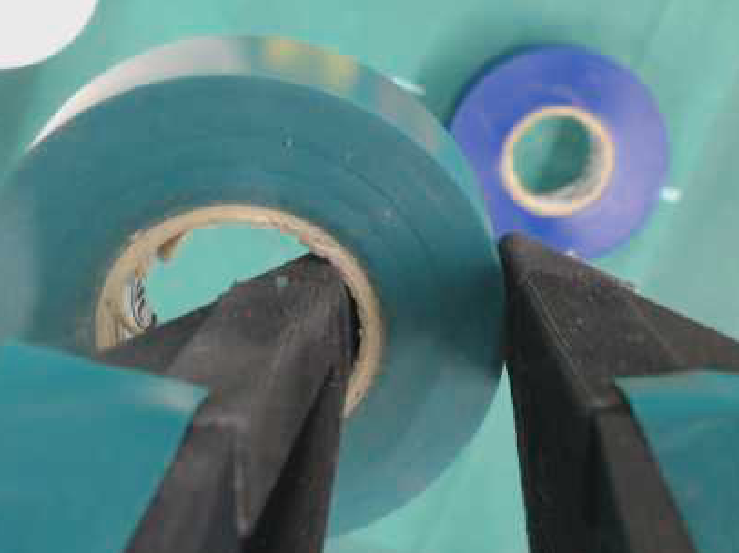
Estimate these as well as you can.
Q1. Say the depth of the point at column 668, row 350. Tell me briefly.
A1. About 4.1 in.

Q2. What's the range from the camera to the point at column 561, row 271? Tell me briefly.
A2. Maybe 5.3 in.

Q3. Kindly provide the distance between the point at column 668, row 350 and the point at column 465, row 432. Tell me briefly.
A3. It's about 2.4 in.

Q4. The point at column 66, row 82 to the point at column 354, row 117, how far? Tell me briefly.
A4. The distance is about 10.5 in.

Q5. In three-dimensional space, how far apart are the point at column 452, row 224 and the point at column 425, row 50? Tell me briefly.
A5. They're about 9.9 in apart.

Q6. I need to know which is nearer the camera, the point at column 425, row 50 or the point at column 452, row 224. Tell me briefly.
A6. Closer: the point at column 452, row 224

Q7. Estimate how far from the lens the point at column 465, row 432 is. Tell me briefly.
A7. About 6.3 in.

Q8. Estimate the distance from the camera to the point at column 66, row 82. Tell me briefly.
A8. Maybe 15.0 in.

